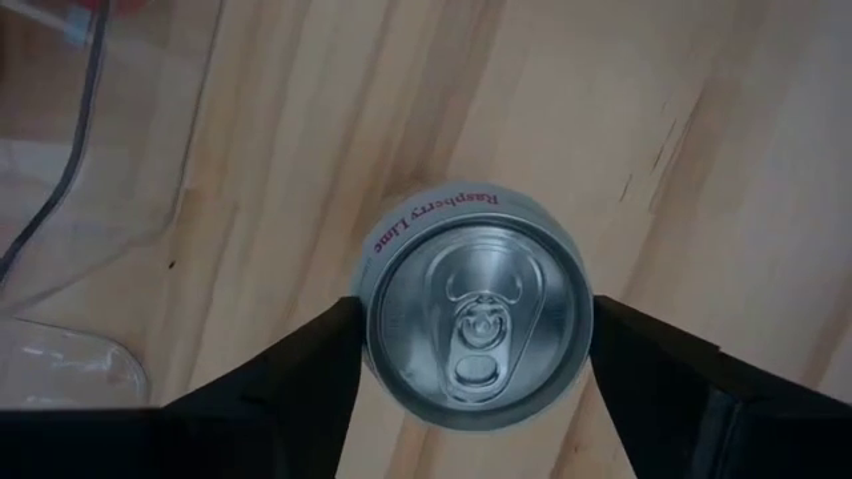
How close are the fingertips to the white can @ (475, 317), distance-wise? 0.7 centimeters
